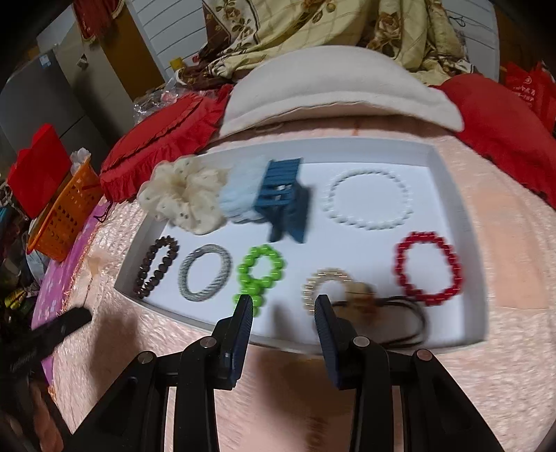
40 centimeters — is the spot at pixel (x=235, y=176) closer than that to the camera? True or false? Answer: true
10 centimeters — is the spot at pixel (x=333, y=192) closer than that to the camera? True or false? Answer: false
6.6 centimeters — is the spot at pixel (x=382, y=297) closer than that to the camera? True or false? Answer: false
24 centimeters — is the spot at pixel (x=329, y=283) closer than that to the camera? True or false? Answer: true
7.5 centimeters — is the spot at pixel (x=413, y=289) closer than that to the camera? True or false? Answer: false
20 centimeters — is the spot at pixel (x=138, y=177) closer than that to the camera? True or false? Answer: false
